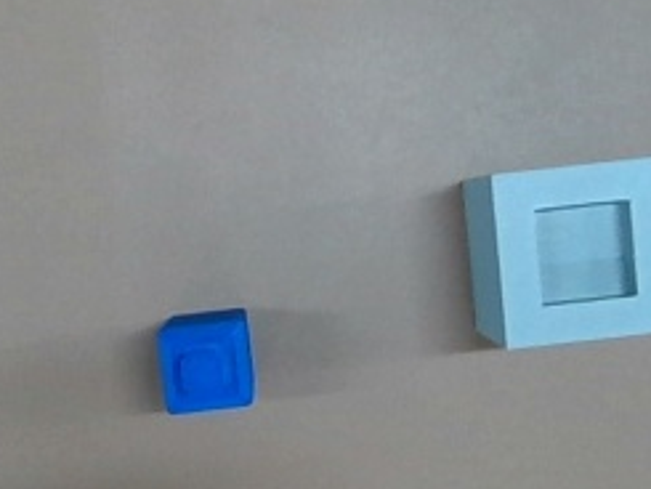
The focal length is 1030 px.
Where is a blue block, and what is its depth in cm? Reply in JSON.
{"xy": [205, 352], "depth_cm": 52.2}
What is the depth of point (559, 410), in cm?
61.1
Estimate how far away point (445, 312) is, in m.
0.61
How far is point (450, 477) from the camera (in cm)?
61.3
